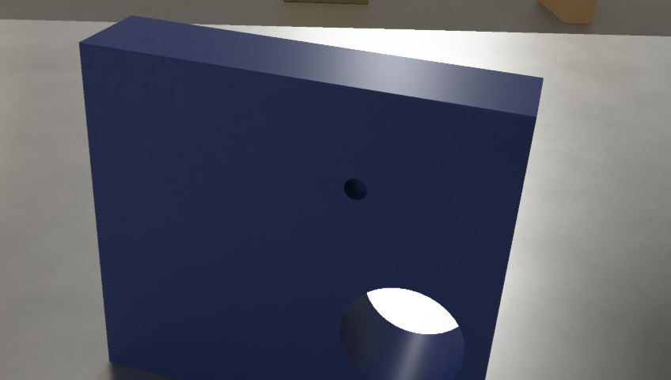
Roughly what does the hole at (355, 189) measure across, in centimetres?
0.7
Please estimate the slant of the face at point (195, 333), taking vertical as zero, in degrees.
0
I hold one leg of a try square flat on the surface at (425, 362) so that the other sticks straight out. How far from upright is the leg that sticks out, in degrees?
21
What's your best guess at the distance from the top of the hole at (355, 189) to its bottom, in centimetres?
0.5
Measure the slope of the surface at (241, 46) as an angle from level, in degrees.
0
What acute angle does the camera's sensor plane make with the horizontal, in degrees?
62
